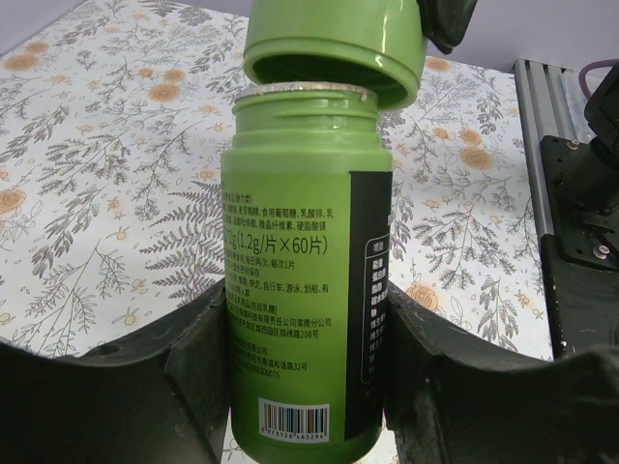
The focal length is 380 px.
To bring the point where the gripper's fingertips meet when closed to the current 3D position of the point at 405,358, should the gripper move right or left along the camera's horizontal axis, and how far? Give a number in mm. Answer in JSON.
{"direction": "right", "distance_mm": 26}

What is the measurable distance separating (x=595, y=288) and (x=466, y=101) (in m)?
0.306

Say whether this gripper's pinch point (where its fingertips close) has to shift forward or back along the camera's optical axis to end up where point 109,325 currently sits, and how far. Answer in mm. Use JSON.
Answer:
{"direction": "forward", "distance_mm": 151}

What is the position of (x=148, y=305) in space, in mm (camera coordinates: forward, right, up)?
(313, -135, -59)

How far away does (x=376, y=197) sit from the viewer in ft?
0.314

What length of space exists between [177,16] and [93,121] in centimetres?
28.2

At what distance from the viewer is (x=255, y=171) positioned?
9.1 cm

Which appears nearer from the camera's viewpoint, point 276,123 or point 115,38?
point 276,123

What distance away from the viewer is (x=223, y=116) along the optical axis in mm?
469

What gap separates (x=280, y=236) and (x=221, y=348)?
0.043 m

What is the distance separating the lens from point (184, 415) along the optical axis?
8.1cm

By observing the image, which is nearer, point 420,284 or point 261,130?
point 261,130

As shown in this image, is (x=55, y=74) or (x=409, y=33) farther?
(x=55, y=74)

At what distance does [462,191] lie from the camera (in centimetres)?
42.6

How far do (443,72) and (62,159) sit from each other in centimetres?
53.1

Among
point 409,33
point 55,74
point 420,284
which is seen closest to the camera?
point 409,33

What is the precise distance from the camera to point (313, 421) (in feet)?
0.323

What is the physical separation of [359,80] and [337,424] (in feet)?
0.312

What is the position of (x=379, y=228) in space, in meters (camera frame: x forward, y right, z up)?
(0.098, 0.018, 0.002)

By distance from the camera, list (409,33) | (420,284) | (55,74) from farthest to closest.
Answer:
(55,74), (420,284), (409,33)

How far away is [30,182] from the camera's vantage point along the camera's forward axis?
14.99 inches

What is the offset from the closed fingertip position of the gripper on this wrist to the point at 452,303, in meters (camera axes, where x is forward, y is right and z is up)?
(0.190, 0.129, -0.042)

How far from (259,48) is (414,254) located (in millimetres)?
306

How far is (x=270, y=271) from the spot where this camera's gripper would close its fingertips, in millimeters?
58

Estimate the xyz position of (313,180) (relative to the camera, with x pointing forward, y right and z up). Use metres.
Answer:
(0.088, 0.001, 0.013)

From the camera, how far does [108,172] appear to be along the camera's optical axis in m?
0.397

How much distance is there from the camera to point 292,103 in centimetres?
9.1
